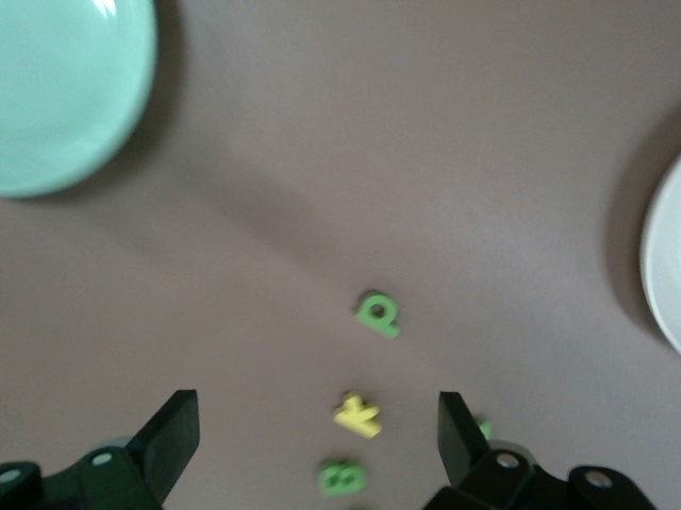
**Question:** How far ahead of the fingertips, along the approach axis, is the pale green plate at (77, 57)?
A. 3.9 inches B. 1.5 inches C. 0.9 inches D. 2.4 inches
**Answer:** A

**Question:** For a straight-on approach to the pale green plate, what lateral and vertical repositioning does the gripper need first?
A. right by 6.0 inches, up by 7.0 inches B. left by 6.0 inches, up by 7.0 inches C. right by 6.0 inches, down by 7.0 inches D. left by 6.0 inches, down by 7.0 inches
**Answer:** B

